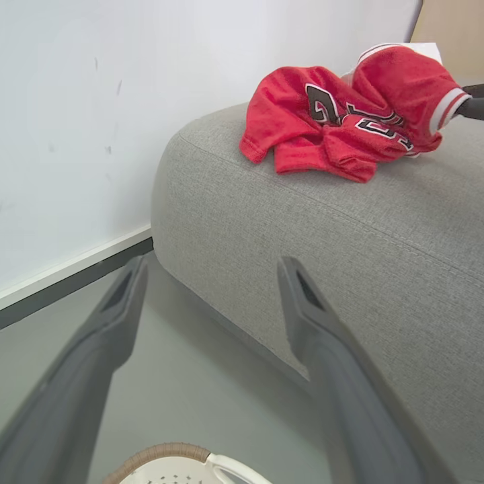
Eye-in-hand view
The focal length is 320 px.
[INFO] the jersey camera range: 33.2 cm.
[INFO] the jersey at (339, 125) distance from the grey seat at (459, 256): 17.1 cm.
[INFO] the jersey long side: 21.2 cm.
